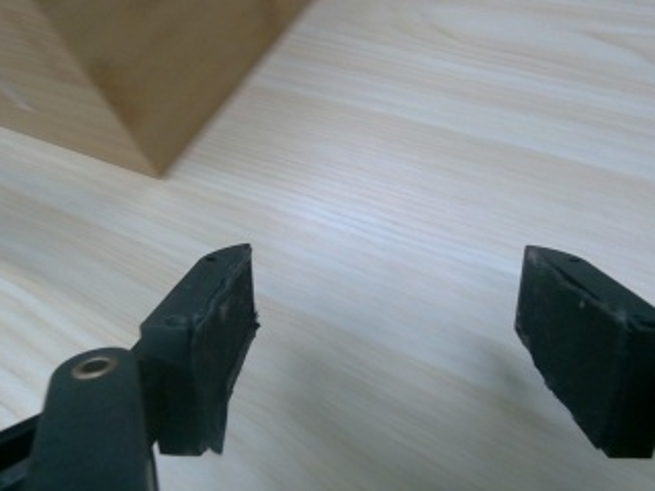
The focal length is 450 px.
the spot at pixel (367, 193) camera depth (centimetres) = 14.7
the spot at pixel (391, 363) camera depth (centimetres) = 11.6
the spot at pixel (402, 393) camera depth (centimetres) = 11.2
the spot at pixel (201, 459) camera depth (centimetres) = 11.2
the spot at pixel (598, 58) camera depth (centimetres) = 16.4
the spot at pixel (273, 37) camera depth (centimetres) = 19.5
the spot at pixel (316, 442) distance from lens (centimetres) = 10.9
